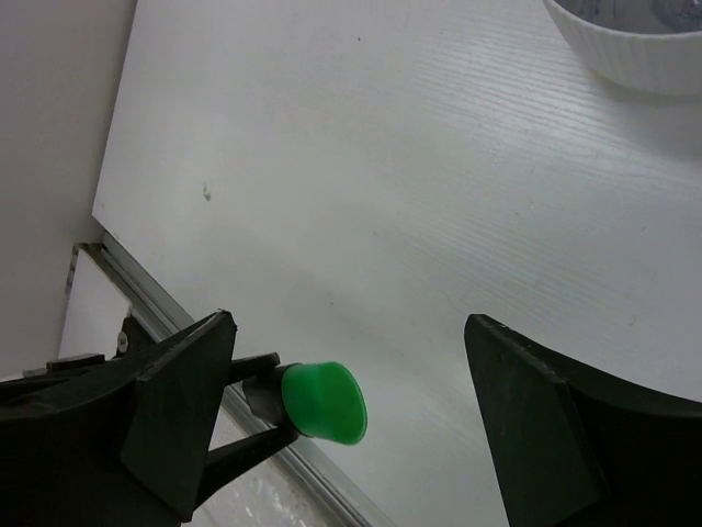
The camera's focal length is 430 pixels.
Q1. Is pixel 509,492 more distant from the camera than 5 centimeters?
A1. yes

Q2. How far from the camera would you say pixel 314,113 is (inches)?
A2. 15.3 inches

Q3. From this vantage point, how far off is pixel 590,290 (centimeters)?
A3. 25.1 centimeters

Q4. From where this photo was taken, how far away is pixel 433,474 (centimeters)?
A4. 31.0 centimeters

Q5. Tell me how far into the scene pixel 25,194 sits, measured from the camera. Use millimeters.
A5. 622 millimeters

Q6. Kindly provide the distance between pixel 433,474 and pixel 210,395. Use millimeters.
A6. 239 millimeters

